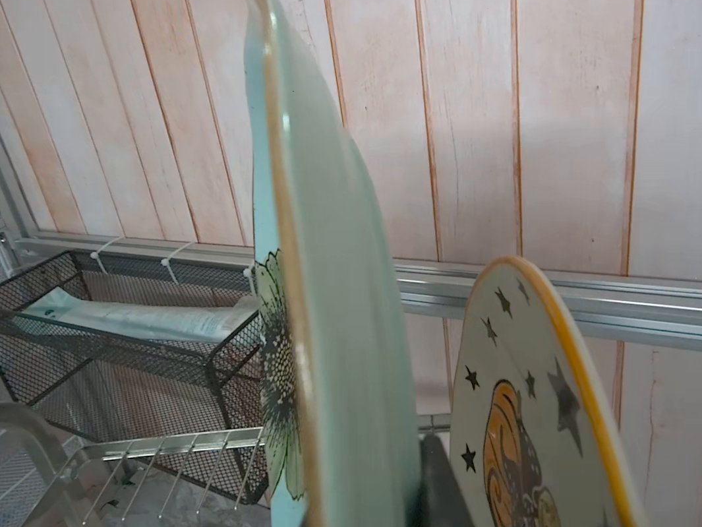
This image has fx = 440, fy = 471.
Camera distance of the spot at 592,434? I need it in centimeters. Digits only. 9.3
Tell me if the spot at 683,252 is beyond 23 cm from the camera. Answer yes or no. yes
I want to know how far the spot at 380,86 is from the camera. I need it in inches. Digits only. 13.7
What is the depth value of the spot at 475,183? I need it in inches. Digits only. 13.7
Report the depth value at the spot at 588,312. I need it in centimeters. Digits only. 32.8
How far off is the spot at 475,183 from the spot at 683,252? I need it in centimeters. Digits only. 15.5
